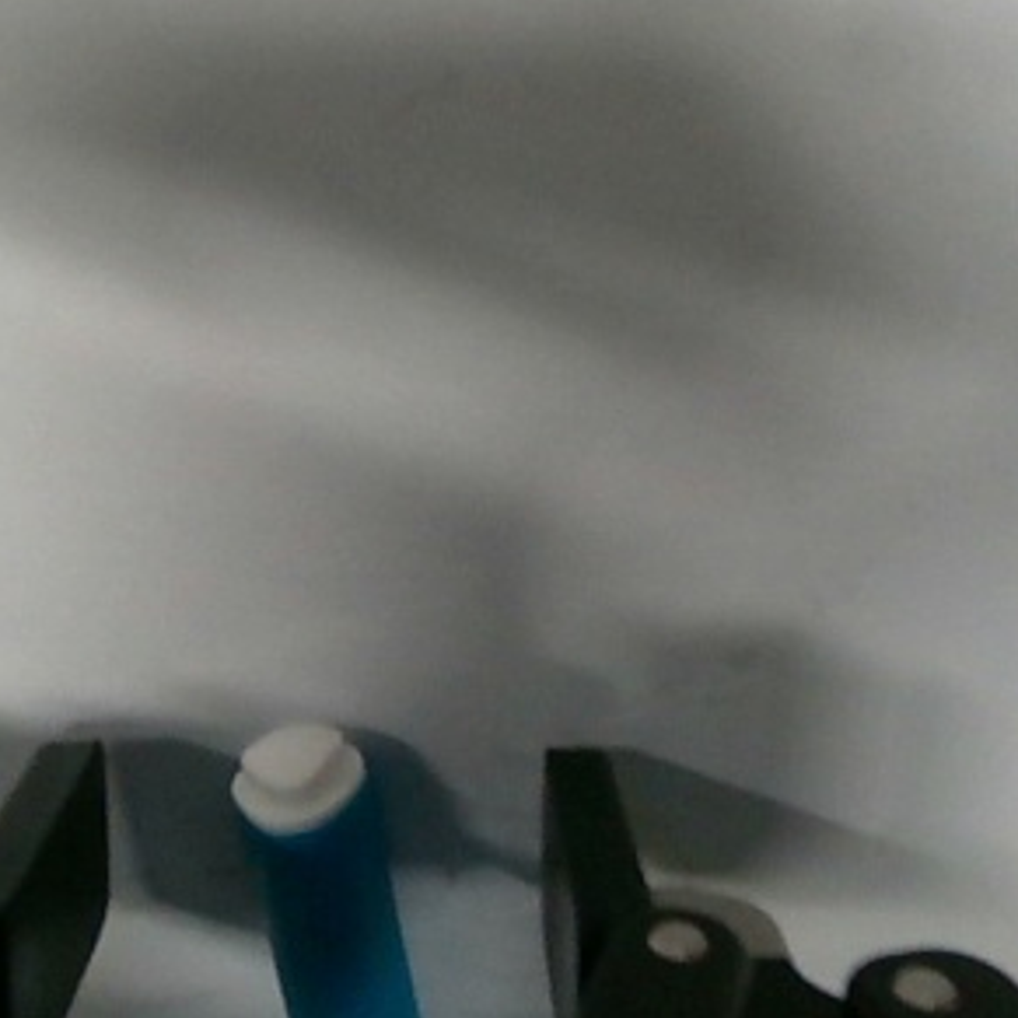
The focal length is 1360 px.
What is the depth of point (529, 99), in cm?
13.7
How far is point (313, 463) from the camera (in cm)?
15.1
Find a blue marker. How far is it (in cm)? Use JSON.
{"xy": [309, 799], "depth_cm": 14.8}
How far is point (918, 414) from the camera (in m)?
0.14
